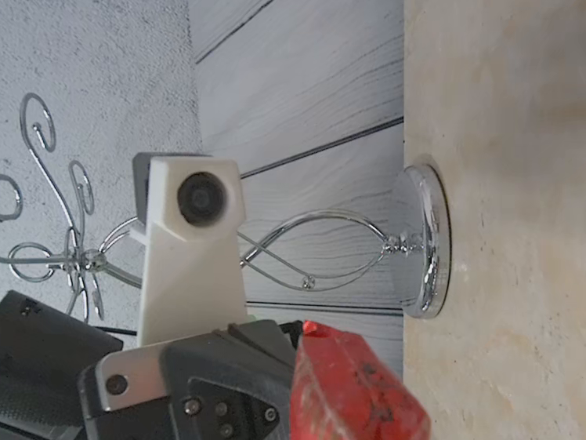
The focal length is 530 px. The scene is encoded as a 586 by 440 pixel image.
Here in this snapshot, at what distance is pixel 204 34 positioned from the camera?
2.078 feet

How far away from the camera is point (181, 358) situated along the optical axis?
19.9cm

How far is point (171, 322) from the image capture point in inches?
9.15

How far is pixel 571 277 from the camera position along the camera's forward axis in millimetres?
265

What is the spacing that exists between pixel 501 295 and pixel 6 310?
0.283m

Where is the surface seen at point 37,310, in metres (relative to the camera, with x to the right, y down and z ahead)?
(-0.114, 0.041, 0.273)

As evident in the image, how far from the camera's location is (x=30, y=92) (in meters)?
0.634

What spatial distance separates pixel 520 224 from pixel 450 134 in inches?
5.37

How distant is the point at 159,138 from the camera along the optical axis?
656mm

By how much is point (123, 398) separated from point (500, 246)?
25.1 centimetres

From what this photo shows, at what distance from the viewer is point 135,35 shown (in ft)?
2.117

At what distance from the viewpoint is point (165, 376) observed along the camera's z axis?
207 millimetres

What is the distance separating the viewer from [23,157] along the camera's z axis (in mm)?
641

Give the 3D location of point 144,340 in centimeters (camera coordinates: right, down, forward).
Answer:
(-5.8, 4.8, 23.2)

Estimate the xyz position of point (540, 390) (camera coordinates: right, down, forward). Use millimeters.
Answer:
(154, 99, 295)
